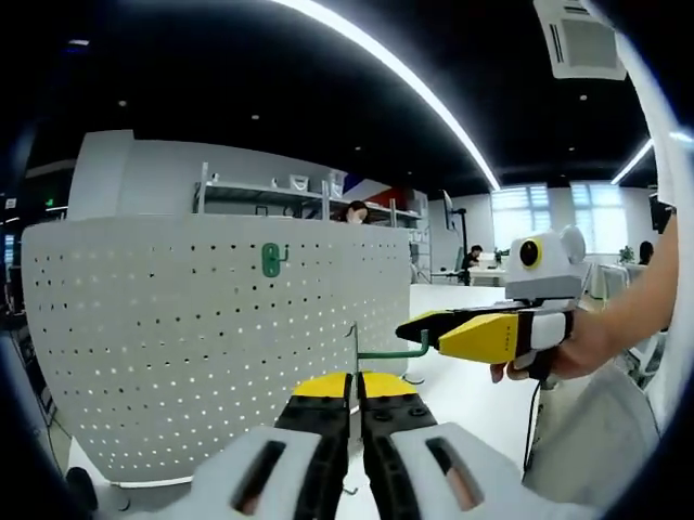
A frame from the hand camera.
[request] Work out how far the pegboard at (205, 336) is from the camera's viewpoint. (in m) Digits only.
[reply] 0.22
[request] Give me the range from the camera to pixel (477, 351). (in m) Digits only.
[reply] 0.10
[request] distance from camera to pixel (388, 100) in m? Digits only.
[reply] 2.14
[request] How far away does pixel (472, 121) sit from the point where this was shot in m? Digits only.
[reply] 2.47
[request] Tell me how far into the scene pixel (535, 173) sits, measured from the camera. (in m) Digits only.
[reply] 3.78
